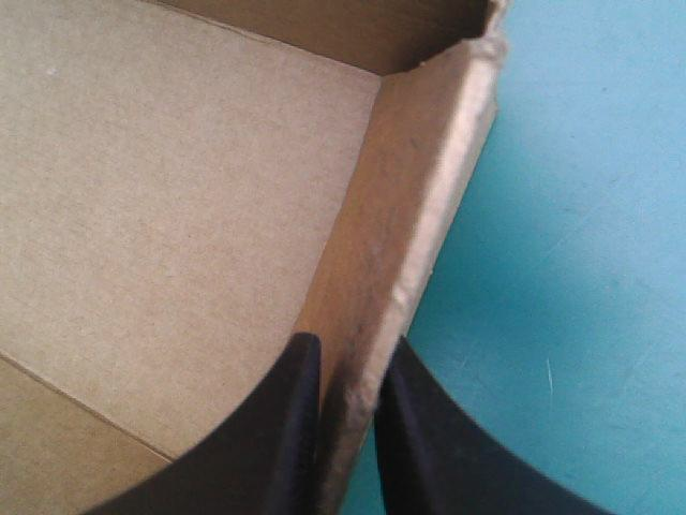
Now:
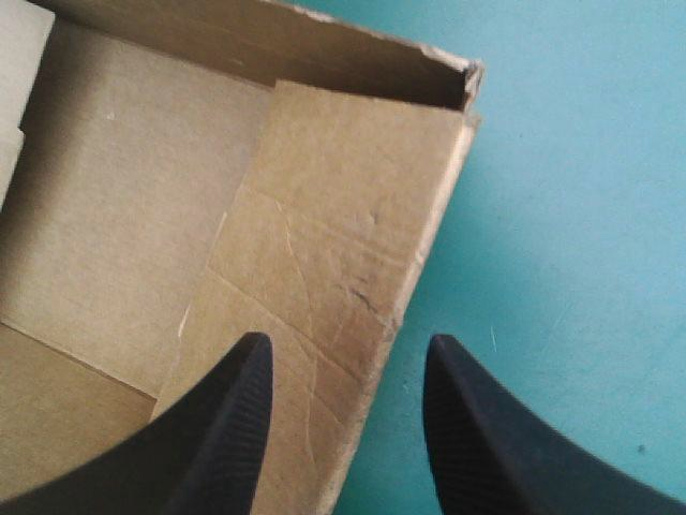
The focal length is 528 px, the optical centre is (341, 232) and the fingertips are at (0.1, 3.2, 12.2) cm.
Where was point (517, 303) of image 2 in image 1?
[586, 330]
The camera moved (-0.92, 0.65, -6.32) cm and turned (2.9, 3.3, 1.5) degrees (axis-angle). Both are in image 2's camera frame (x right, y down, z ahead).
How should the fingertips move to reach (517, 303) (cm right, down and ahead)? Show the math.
Match in image 1: (586, 330)
Lens distortion: small
With the camera's turn undone = (586, 330) rotated by (-2.9, -3.3, -1.5) degrees = (555, 349)
Shift in y = 349 - 303 = 46 px
Pixels from centre = 349 - 232 = 117 px
Depth = (focal length × move down - pixels from centre × move ahead) / shift = (528 × 0.65 - 117 × (-6.32)) / 46 = (343.2 - (-739.44)) / 46 = 1082.64 / 46 = 23.5 cm
Right of the camera = (x - centre x) × depth / focal length = (517 - 341) × 23.5 / 528 = 7.8 cm
Down from the camera = (y - centre y) × depth / focal length = (303 - 232) × 23.5 / 528 = 3.2 cm
Offset = (right, down, depth) - fingertips = (7.8, 3.2, 23.5) - (0.1, 3.2, 12.2) = (7.7, 0.0, 11.3) cm
Between the fingers? no
